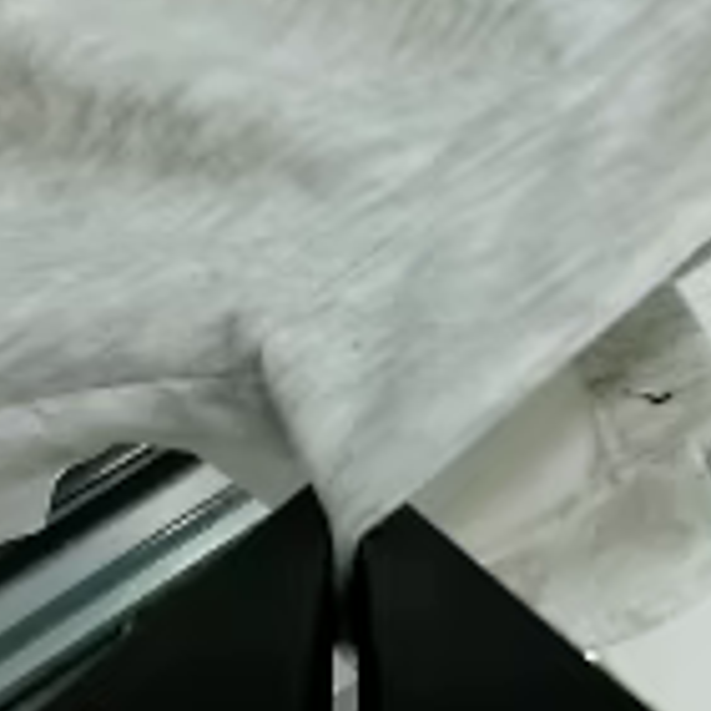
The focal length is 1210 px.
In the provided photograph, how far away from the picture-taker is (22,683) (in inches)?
16.56

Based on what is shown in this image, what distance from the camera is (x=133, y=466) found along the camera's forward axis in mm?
435

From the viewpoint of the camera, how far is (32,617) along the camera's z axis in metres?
0.42

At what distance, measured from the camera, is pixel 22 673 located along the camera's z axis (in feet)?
1.38

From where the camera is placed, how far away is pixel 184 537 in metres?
0.44

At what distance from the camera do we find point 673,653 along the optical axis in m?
0.51

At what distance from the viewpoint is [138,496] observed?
0.43 m

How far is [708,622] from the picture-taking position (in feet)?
1.67

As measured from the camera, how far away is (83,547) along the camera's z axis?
427 mm
